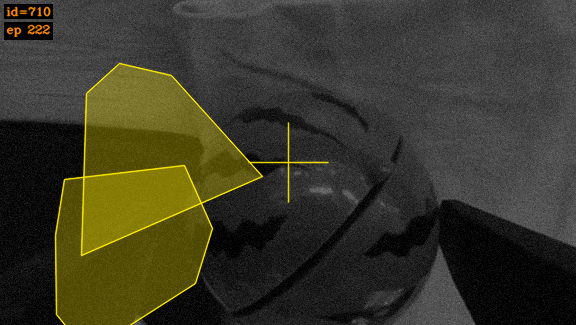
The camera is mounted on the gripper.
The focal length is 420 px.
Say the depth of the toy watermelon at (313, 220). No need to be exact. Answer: ~3 inches
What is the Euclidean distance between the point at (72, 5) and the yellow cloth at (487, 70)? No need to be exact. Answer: ~5 inches
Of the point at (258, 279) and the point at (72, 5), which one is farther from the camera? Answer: the point at (72, 5)
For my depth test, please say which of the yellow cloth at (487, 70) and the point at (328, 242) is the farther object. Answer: the yellow cloth at (487, 70)
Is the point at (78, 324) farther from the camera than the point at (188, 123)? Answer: no
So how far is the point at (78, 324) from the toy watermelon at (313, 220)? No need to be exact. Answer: ~2 inches
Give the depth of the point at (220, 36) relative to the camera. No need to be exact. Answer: ~4 inches
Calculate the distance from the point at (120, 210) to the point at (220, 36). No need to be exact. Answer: ~3 inches
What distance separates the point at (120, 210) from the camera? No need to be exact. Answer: ~6 inches
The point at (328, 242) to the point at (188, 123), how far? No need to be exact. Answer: ~3 inches
